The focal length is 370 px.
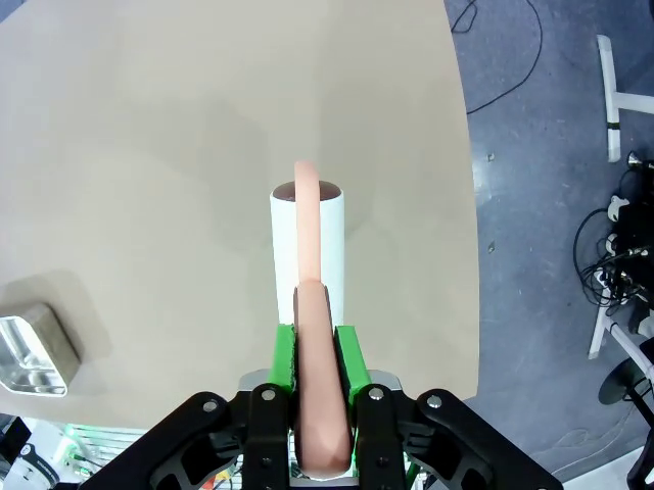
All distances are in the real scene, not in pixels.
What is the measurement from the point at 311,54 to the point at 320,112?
0.052 m

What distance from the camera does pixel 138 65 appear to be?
0.930 ft

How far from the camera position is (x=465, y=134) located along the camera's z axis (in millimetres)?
304

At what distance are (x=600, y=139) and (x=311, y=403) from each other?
1.384m

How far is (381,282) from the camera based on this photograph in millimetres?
363

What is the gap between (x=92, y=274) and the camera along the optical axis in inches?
14.52

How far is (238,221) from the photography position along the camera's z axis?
34.1 cm

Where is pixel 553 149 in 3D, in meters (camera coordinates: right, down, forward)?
(0.746, -0.334, 1.035)

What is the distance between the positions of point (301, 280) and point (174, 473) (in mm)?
110

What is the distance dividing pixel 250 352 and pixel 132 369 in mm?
175

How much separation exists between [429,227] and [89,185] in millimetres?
349

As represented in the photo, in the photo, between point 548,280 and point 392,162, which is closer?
point 392,162

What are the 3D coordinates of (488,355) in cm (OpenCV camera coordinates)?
(65.1, 42.5, 135.9)

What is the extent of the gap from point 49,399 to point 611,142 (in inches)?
67.05

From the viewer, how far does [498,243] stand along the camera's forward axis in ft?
3.843

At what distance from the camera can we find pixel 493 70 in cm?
95.2

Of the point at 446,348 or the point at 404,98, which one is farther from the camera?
the point at 446,348

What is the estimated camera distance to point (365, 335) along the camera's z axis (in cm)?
38.7

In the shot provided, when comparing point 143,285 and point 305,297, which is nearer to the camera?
point 305,297

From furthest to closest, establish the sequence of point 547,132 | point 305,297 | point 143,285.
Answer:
point 547,132
point 143,285
point 305,297

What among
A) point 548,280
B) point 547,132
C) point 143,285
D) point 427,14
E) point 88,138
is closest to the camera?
point 427,14

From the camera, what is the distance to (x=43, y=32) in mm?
259

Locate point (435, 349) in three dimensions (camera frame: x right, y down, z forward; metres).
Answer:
(0.121, 0.111, 0.394)
